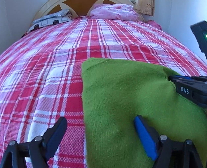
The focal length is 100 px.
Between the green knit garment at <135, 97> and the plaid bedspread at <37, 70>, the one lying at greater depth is the plaid bedspread.
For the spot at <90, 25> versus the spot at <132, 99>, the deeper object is the spot at <90, 25>.
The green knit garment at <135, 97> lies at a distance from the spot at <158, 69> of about 96 millimeters.
